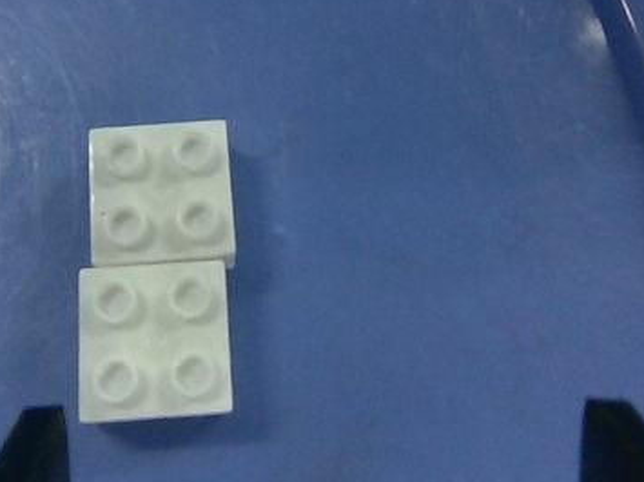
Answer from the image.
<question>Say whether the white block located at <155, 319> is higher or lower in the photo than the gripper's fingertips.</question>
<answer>higher</answer>
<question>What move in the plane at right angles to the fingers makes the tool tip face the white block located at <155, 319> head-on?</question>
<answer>left by 3.4 cm, up by 1.2 cm</answer>
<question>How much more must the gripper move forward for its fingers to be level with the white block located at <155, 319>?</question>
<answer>2.3 cm</answer>
